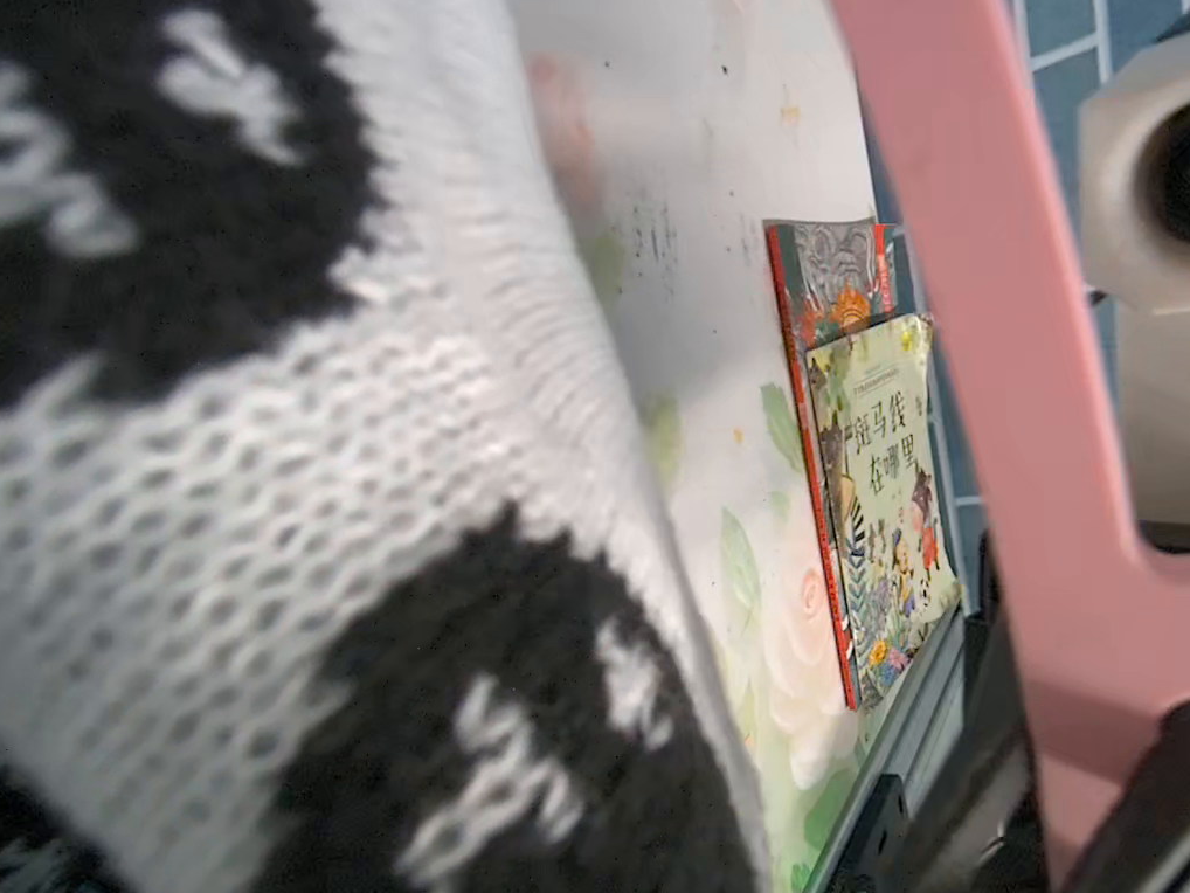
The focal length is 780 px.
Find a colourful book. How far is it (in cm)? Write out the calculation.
Position in the image: (874, 369)
Edge pixels: (864, 331), (902, 670)
Span in the image = sqrt((902 - 864)^2 + (670 - 331)^2) = 341 px
Actual span: about 18.6 cm
Depth = focal length * actual span / span in the image = 780 * 18.6 / 341 = 42.5 cm
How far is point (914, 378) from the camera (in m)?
0.494
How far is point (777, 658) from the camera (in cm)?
34.9
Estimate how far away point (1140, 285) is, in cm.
10.9
